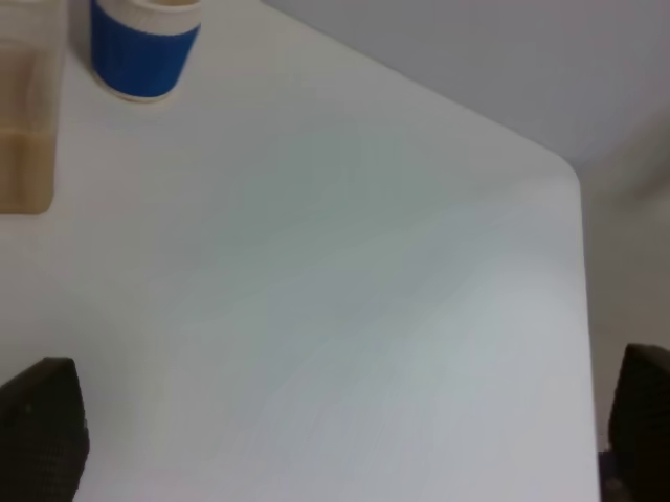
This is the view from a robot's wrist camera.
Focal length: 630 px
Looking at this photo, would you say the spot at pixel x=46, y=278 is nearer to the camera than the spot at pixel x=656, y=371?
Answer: No.
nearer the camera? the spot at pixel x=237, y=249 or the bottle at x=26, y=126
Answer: The bottle at x=26, y=126 is closest.
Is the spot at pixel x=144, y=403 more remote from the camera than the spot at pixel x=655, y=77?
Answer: No.
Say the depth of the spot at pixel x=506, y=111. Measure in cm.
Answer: I'd say 58 centimeters.
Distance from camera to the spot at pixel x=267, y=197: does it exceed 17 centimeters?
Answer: Yes.
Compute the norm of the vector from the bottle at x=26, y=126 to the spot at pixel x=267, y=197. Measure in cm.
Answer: It comes to 17 centimeters.
